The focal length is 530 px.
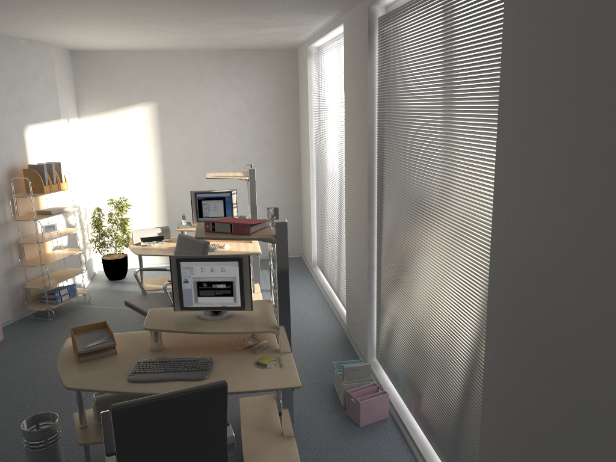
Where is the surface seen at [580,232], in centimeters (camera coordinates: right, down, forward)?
(89, 0, 175)

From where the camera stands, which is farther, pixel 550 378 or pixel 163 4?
pixel 163 4

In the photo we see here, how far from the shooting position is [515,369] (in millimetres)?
2202

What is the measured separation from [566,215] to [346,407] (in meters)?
2.67

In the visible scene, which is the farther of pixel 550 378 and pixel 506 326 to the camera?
pixel 506 326

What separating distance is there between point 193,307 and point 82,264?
4.09 m

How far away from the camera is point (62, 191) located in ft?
21.2

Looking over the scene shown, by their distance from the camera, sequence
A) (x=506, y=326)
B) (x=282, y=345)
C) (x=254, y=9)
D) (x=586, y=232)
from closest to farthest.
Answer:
1. (x=586, y=232)
2. (x=506, y=326)
3. (x=282, y=345)
4. (x=254, y=9)

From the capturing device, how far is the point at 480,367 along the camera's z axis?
267 cm

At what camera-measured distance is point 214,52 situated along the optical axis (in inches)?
285

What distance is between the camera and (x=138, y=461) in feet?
7.70

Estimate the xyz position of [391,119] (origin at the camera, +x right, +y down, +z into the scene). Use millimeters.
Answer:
(596, -792, 3788)

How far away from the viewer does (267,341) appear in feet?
11.2

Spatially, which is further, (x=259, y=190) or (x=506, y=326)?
(x=259, y=190)

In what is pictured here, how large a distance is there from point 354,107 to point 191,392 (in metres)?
3.00

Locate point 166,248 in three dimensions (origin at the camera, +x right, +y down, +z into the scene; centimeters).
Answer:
(-156, 19, 588)

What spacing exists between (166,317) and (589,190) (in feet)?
8.76

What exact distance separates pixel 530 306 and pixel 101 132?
6.54 meters

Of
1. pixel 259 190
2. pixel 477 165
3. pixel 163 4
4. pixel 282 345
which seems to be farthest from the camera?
pixel 259 190

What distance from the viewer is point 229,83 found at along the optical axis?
7368 millimetres

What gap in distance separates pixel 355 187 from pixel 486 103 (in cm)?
229

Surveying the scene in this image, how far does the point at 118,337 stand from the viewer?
3.61m

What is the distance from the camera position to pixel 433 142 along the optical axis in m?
3.08
